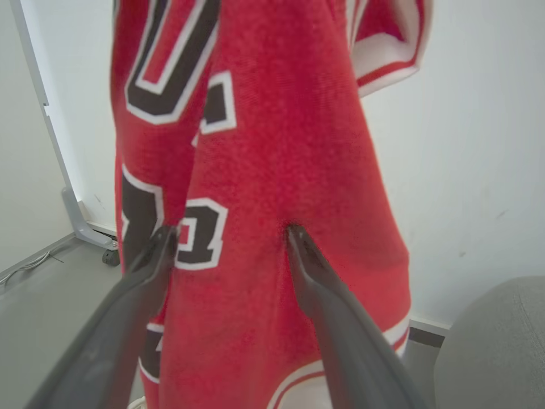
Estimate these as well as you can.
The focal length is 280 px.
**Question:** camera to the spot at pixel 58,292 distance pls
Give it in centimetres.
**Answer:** 74.9

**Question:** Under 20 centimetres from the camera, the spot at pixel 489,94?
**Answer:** no

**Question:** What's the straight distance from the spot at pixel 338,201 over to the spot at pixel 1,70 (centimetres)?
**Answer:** 97.1

